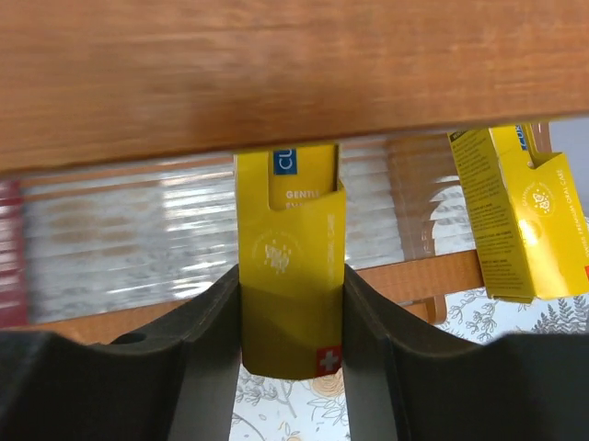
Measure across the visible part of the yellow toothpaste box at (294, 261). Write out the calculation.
Actual size ≈ 3.4 cm
Opposite edges: (239, 264), (343, 260)
Apparent size = √((343 - 239)² + (264 - 260)²) = 104 px
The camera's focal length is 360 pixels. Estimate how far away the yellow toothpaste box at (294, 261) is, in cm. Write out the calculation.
Distance from the camera = focal length · actual size / apparent size = 360 · 3.4 / 104 = 11.8 cm
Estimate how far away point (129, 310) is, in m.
0.16
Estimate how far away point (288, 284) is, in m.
0.12
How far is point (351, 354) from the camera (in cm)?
11.7
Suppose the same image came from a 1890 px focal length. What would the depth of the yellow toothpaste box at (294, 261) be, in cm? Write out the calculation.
Distance from the camera = focal length · actual size / apparent size = 1890 · 3.4 / 104 = 61.8 cm
